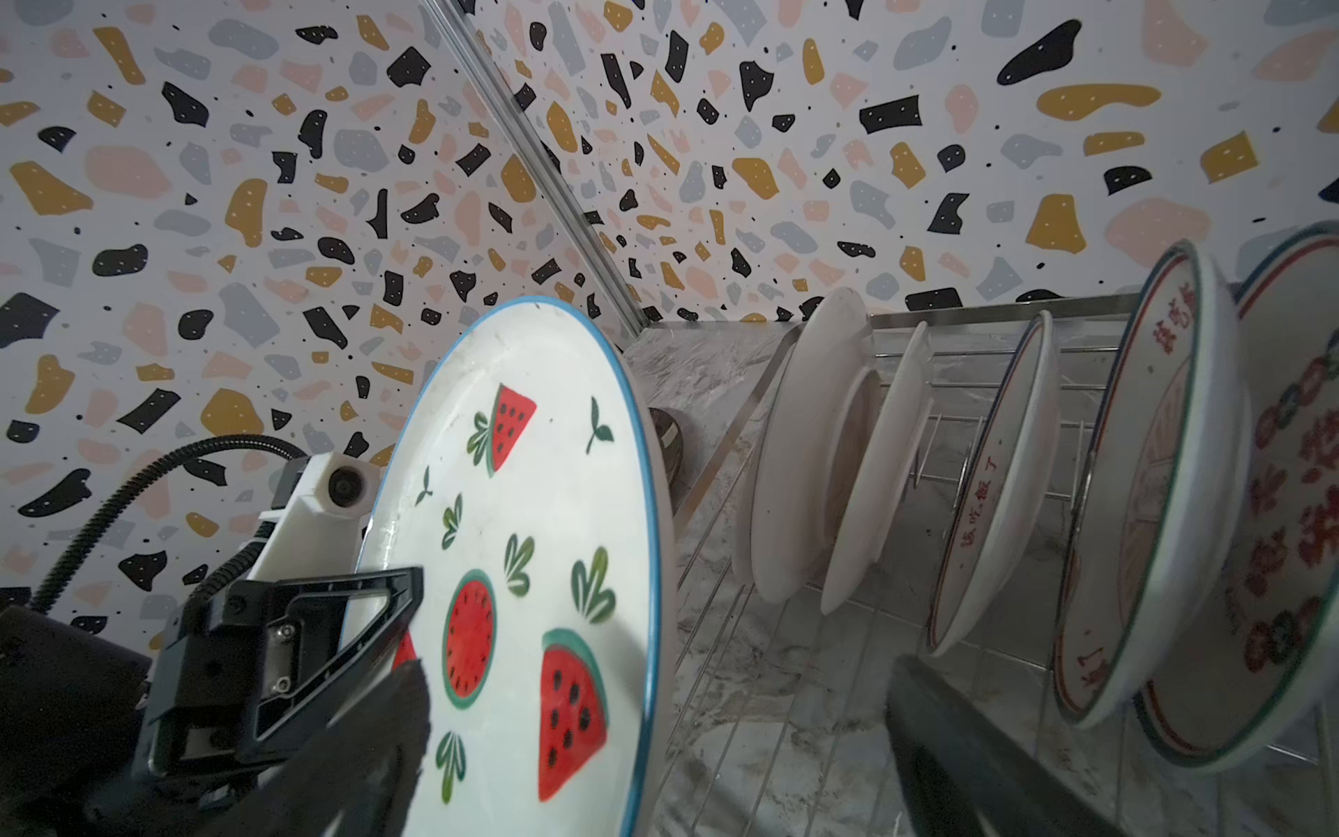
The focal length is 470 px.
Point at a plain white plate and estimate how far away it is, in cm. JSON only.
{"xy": [904, 413], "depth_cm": 23.8}
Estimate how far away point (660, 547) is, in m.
0.10
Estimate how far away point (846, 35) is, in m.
0.41
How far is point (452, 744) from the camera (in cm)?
15.7
